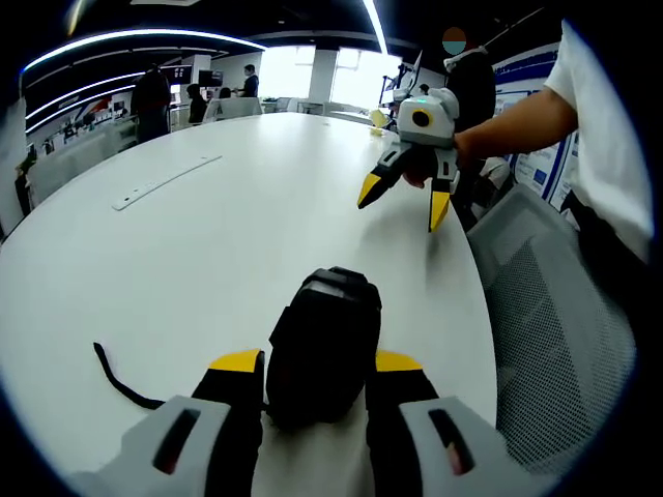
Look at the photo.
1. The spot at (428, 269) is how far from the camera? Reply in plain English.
The estimated depth of the spot at (428, 269) from the camera is 25.4 cm.
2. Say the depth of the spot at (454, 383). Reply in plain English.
From where the picture was taken, the spot at (454, 383) is about 14.2 cm away.
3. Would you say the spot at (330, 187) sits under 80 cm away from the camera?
yes
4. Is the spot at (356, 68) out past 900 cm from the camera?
no
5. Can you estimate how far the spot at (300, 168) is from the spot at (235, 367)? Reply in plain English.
The real-world distance between the spot at (235, 367) and the spot at (300, 168) is approximately 43.7 cm.
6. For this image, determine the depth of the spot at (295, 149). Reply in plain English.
Measured from the camera, the spot at (295, 149) is 57.5 cm away.
